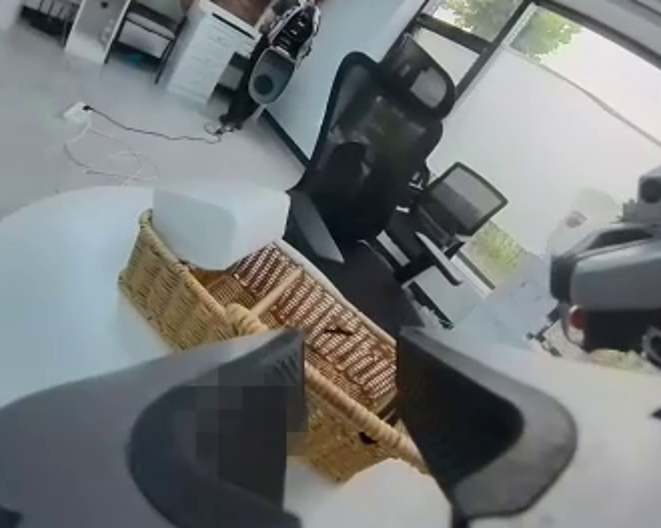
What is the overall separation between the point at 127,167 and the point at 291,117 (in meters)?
2.068

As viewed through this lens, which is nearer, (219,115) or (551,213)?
(551,213)

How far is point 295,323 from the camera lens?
367 millimetres

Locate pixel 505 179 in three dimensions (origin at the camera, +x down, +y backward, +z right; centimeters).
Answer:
(-60.8, -208.1, 138.2)

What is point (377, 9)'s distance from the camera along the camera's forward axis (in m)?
2.183

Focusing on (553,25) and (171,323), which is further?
(553,25)

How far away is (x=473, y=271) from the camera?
2293 millimetres

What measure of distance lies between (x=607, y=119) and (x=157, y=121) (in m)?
3.267

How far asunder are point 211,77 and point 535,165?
2876 millimetres

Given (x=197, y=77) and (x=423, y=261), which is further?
(x=197, y=77)

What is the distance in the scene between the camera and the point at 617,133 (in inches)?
58.86

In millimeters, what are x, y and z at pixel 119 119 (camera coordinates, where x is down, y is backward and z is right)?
(-809, -1496, -1327)

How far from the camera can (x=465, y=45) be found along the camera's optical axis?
6.697 ft

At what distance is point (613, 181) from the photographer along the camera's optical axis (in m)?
1.582

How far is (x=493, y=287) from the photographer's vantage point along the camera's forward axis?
2.207 meters

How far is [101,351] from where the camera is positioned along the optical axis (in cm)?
22.4

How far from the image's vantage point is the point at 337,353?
1.191 ft

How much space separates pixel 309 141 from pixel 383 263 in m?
2.088

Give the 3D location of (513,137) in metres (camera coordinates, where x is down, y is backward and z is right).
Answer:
(-0.934, -1.982, 1.460)

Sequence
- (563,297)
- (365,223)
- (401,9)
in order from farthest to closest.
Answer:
(401,9) → (365,223) → (563,297)

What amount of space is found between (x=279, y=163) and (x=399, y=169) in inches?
68.74

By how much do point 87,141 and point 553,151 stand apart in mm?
3015

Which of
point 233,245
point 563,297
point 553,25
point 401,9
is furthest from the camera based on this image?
point 401,9
